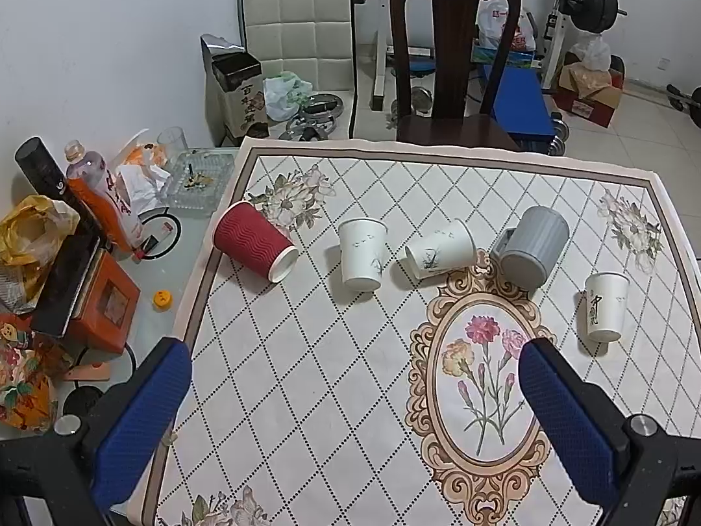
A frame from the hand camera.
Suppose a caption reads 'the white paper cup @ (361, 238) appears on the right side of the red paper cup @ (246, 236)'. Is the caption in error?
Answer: no
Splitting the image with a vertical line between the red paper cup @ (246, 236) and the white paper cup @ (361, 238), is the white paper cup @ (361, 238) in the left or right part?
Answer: right
